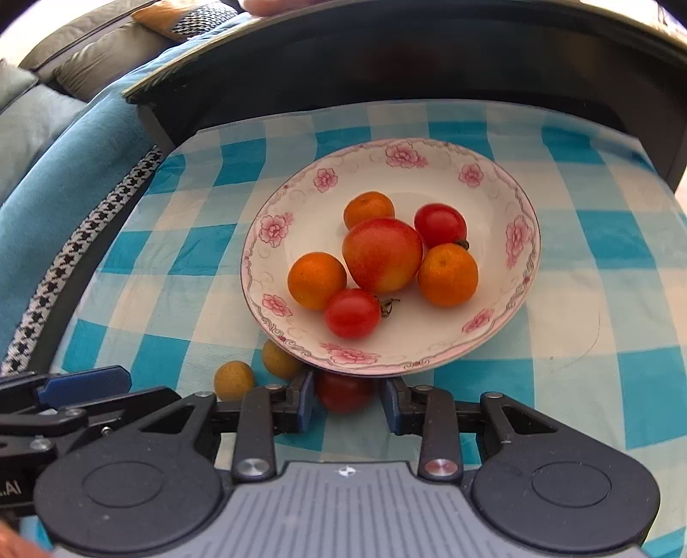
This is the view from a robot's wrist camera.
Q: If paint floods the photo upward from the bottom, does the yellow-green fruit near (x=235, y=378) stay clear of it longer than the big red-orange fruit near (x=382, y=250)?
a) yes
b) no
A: b) no
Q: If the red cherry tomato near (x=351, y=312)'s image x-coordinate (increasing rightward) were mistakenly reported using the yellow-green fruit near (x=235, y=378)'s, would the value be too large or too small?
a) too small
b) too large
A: a) too small
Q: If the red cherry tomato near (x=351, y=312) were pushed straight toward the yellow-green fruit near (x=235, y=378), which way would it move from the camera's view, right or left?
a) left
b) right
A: a) left
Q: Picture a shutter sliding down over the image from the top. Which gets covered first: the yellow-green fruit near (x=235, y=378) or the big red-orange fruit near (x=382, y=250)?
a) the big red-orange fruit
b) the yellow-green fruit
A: a) the big red-orange fruit
